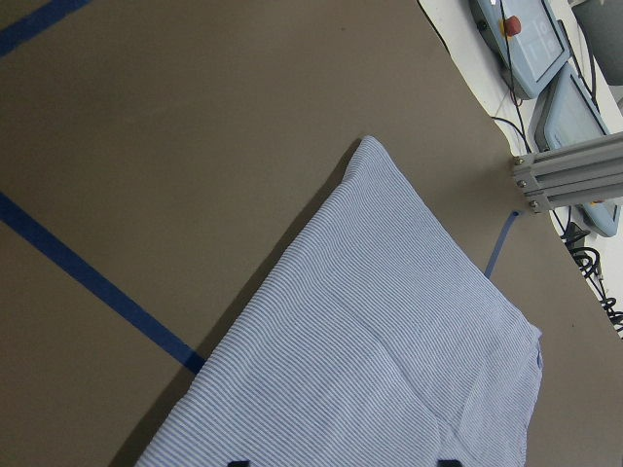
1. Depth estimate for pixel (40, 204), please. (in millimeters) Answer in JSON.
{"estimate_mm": 230}
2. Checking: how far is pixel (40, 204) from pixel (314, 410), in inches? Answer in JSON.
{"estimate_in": 8.3}
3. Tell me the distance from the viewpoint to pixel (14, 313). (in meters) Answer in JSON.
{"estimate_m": 0.216}
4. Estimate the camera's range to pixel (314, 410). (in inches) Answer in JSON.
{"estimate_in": 12.3}
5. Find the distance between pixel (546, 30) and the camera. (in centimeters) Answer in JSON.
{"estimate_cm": 82.6}
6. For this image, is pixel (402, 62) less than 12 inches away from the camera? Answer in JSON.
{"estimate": false}
